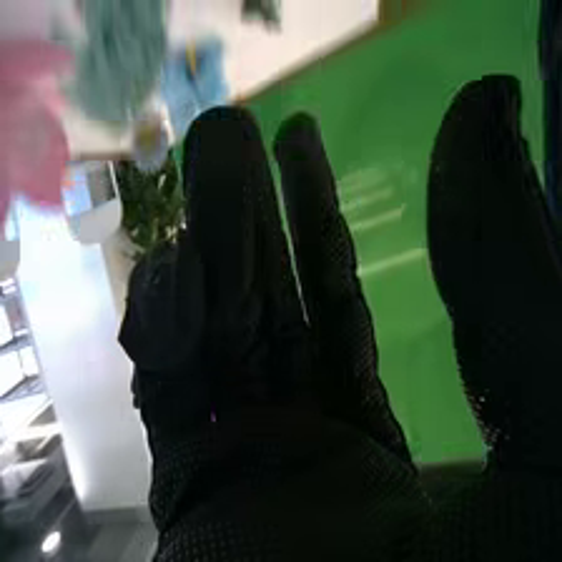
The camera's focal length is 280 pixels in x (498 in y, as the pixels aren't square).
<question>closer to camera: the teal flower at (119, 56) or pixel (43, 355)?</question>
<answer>The teal flower at (119, 56)</answer>
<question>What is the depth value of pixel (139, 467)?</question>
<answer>Around 2.73 m</answer>
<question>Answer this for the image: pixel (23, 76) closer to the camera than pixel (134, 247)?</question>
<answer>Yep</answer>
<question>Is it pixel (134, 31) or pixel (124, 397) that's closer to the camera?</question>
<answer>Pixel (134, 31)</answer>
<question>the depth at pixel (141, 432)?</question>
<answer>Around 2.67 m</answer>
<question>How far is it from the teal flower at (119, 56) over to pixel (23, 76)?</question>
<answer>Around 0.06 m</answer>
